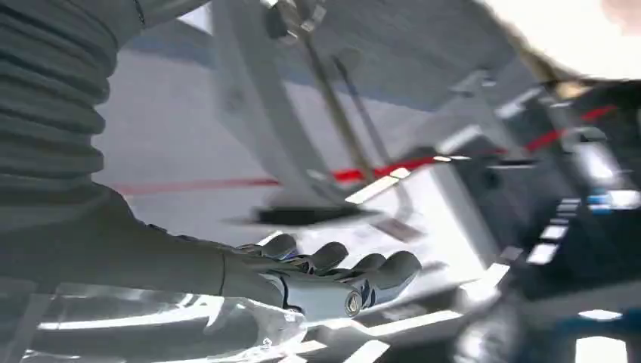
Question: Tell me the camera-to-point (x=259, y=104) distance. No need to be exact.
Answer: 1023 mm

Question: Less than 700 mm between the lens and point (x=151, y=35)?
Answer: no

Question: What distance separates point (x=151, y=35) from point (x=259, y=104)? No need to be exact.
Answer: 628 mm

